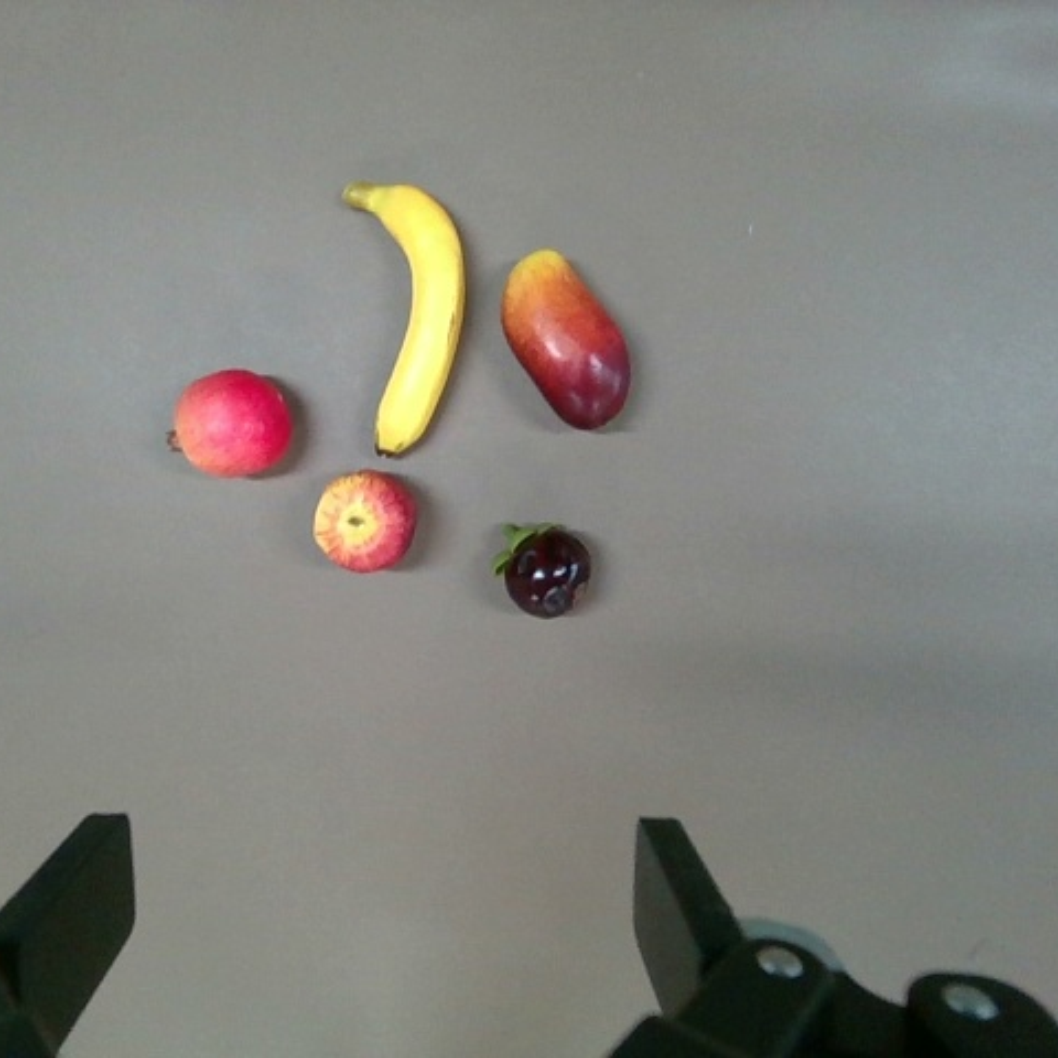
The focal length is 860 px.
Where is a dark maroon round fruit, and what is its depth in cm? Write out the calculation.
Pixel: (545, 563)
Opposite edges: (530, 614), (555, 525)
Size in the image = √((555 − 530)² + (614 − 525)²) = 92 px
True size ≈ 6.2 cm
Distance = focal length × true size / size in the image = 860 × 6.2 / 92 = 58.0 cm
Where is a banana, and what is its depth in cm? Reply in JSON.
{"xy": [417, 221], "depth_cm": 57.0}
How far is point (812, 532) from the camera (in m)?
0.59
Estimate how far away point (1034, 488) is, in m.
0.56
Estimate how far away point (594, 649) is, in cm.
61.8
